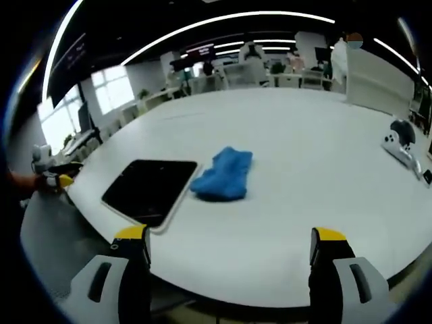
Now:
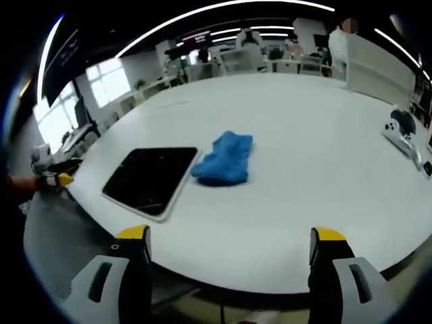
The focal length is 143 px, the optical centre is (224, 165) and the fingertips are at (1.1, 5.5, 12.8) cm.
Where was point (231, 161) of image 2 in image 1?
[230, 177]
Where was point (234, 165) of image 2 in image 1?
[233, 181]
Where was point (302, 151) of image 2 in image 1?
[301, 167]
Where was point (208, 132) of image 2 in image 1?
[208, 146]
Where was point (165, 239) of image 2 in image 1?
[163, 250]
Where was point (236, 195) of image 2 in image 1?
[235, 210]
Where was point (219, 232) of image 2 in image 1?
[217, 246]
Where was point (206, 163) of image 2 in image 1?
[205, 178]
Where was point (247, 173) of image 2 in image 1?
[245, 189]
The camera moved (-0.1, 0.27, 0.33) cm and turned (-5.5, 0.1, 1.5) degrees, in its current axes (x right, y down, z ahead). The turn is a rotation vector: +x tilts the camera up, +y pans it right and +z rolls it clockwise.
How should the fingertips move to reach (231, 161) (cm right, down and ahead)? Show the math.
Same point in image 1: (230, 177)
Lens distortion: small
With the camera's turn undone = (230, 177) rotated by (5.5, -0.1, -1.5) degrees = (230, 163)
Disparity in y = 163 − 161 = 2 px, too small to triangulate
Depth ≈ 21.3 cm
Right of the camera ≈ 1.2 cm
Down from the camera ≈ -0.6 cm
Offset = (right, down, depth) − fingertips = (1.2, -0.6, 21.3) − (1.1, 5.5, 12.8) = (0.1, -6.1, 8.5) cm
Between the fingers? no
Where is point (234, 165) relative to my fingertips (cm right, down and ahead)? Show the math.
Same point in image 1: (233, 181)
Lens distortion: small
With the camera's turn undone = (233, 181) rotated by (5.5, -0.1, -1.5) degrees = (233, 167)
Disparity in y = 167 − 165 = 2 px, too small to triangulate
Depth ≈ 21.0 cm
Right of the camera = (x − centre x) × depth ÷ focal length = (234 − 224) × 21.0 ÷ 143 = 1.5 cm
Down from the camera = (y − centre y) × depth ÷ focal length = (165 − 165) × 21.0 ÷ 143 = 0.0 cm
Offset = (right, down, depth) − fingertips = (1.5, 0.0, 21.0) − (1.1, 5.5, 12.8) = (0.4, -5.5, 8.2) cm
Between the fingers? no
